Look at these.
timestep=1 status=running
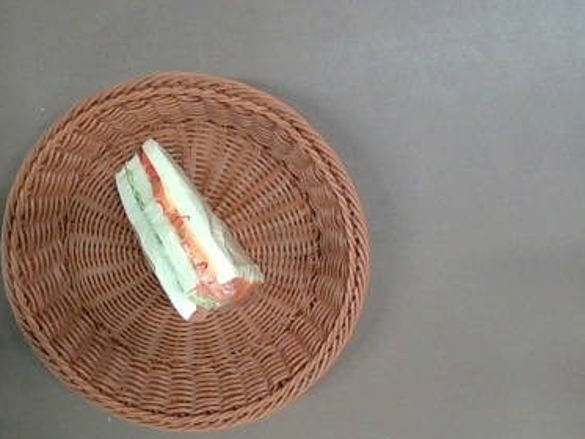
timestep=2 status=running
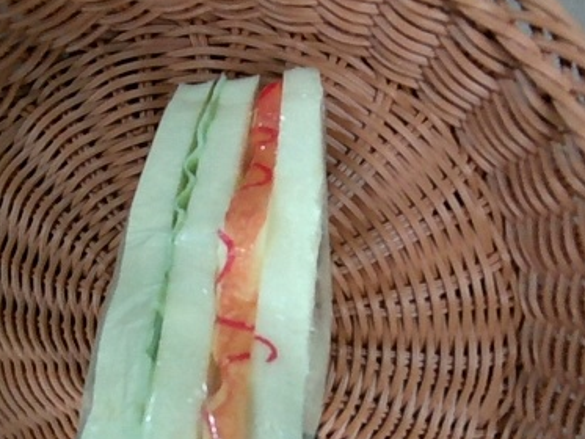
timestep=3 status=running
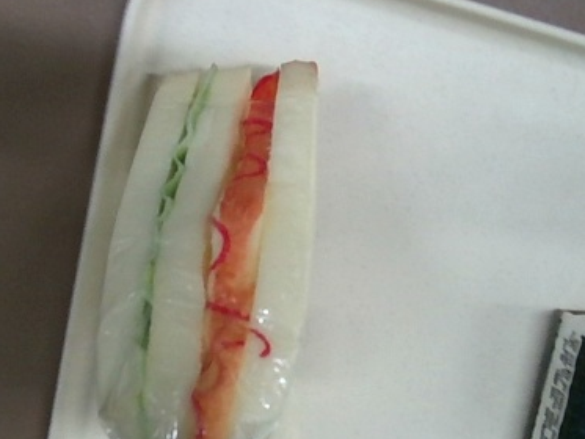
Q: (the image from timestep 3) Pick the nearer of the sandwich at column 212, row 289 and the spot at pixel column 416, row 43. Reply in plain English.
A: The sandwich at column 212, row 289 is in front.
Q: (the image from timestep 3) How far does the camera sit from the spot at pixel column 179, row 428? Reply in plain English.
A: Roughly 127 millimetres from the viewpoint.
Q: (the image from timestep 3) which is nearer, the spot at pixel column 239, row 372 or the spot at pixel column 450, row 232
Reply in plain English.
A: The spot at pixel column 239, row 372 is the nearer one.
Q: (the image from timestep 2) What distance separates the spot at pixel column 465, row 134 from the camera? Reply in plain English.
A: It's 195 millimetres away.
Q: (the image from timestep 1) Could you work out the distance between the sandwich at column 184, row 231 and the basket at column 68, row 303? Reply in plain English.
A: Approximately 158 millimetres.
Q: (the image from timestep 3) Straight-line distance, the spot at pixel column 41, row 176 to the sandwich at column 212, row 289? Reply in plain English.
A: Roughly 104 millimetres in a straight line.
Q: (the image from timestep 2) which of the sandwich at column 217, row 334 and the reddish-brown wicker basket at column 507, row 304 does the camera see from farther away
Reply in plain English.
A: The reddish-brown wicker basket.
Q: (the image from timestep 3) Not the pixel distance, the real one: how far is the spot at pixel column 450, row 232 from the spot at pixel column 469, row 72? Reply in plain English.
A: approx 59 millimetres
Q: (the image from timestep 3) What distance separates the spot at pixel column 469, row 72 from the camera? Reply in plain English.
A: I'd say 216 millimetres.
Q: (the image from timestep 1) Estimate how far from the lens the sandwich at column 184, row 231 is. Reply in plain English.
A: Maybe 431 millimetres.
